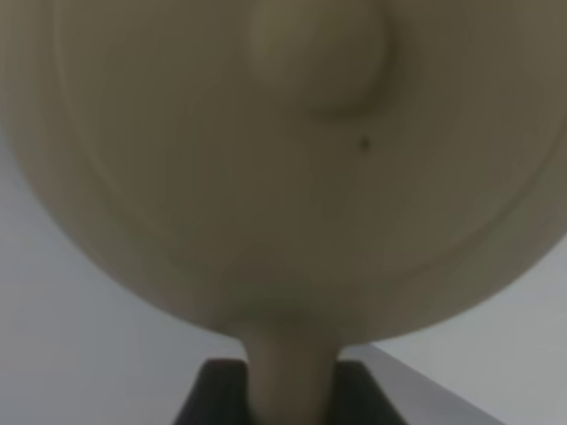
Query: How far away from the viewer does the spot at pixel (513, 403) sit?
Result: 15.6 inches
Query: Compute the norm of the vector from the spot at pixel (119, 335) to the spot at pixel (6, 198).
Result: 3.1 inches
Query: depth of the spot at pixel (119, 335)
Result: 14.2 inches
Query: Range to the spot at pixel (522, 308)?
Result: 13.2 inches
